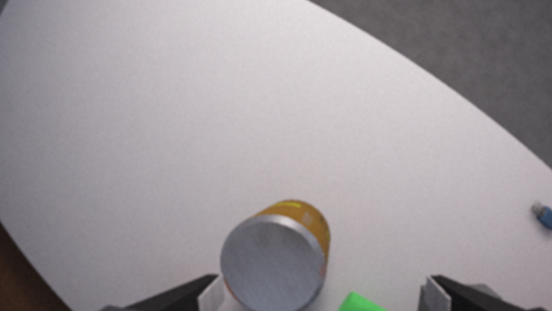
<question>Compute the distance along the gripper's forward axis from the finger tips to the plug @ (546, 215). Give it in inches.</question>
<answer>Still 5.6 in.</answer>
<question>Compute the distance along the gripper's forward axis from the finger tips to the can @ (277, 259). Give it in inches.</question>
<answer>Still 2.2 in.</answer>
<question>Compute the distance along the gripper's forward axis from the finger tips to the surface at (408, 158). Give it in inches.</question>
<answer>Still 6.3 in.</answer>
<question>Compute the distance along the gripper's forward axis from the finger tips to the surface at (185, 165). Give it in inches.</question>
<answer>Still 6.7 in.</answer>
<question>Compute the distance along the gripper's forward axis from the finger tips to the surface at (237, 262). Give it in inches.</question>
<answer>Still 2.2 in.</answer>
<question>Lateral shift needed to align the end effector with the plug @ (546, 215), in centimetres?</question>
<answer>Probably 23.8 cm right.</answer>
